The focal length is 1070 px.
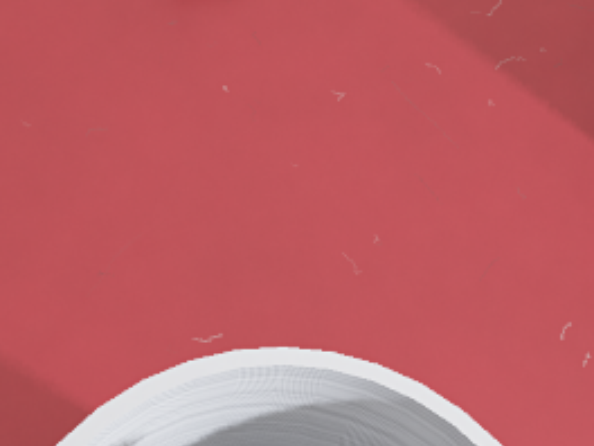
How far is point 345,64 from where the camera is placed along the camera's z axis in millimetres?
330

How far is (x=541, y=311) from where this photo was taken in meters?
0.295

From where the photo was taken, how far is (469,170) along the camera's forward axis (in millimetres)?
317

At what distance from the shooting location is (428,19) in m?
0.347

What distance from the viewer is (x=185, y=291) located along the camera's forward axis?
0.280 m

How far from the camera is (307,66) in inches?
12.86

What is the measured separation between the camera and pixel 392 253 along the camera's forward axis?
11.68 inches
